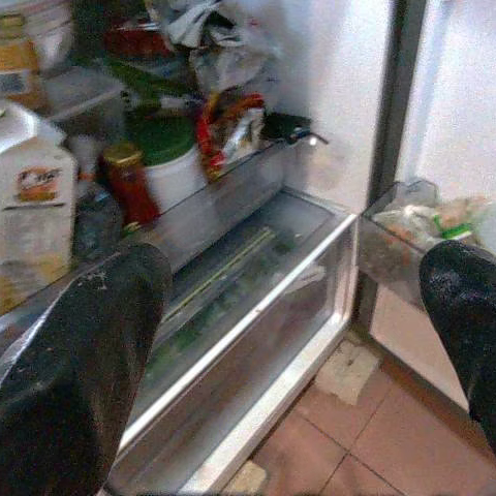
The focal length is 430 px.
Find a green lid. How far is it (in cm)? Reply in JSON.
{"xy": [166, 138], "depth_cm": 50.5}
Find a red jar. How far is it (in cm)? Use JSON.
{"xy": [129, 186], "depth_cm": 47.4}
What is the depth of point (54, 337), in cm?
6.2
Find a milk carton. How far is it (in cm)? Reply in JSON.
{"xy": [14, 218], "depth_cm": 38.3}
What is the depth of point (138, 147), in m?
0.487
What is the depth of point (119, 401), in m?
0.072
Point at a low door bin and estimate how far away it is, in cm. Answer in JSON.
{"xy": [414, 222], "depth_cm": 48.9}
